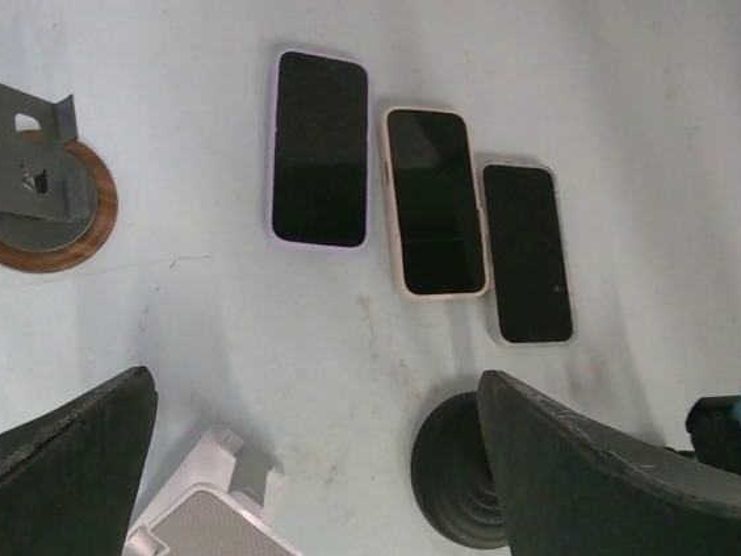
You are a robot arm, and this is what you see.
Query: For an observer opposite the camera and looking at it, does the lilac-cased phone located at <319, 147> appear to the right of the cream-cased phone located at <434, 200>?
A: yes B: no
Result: A
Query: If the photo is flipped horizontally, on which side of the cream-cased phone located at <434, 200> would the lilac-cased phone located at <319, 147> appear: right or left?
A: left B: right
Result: B
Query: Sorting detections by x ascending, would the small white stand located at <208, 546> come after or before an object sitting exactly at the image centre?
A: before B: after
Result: A
